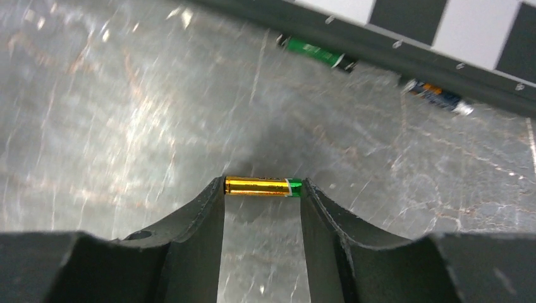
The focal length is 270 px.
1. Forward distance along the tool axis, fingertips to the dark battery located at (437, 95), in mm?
37mm
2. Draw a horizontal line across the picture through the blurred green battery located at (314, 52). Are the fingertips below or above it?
below
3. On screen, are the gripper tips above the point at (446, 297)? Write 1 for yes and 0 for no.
1
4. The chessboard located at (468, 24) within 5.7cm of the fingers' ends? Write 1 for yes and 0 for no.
0
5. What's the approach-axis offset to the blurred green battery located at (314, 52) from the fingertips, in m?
0.046m
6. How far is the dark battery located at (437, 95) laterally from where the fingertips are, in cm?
right by 9.5cm
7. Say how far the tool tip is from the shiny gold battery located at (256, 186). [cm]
0.9cm
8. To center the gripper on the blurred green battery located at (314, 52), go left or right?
right
